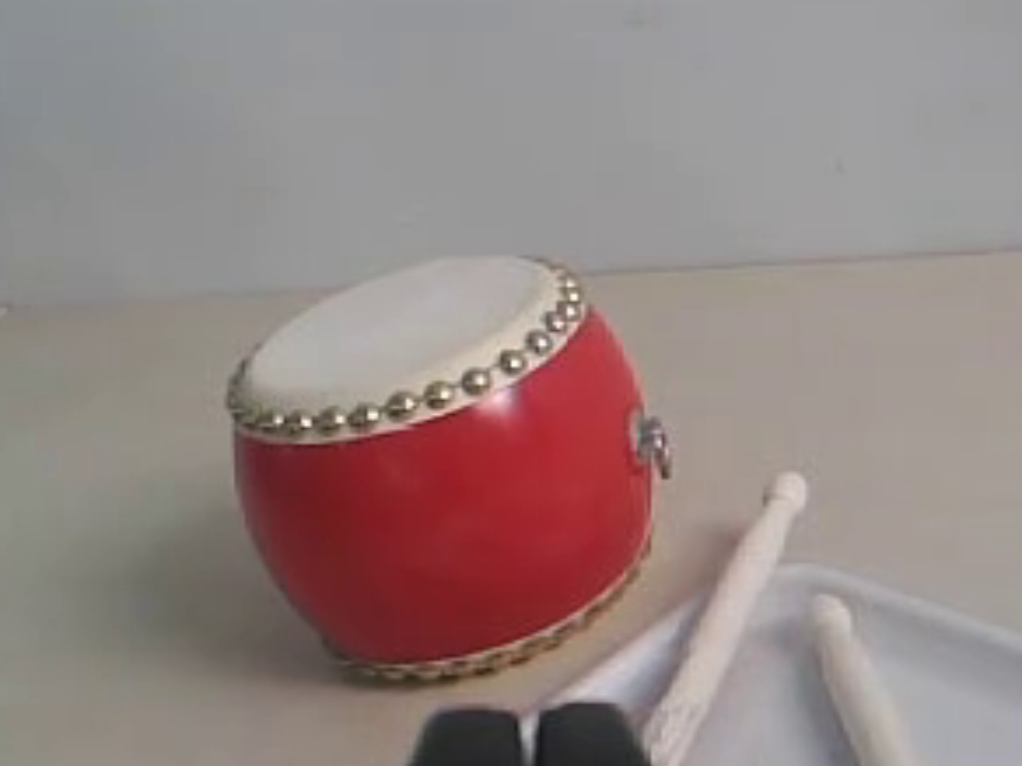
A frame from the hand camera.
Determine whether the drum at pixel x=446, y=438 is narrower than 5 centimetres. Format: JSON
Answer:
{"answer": false}
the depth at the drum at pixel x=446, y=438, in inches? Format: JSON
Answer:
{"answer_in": 20.2}
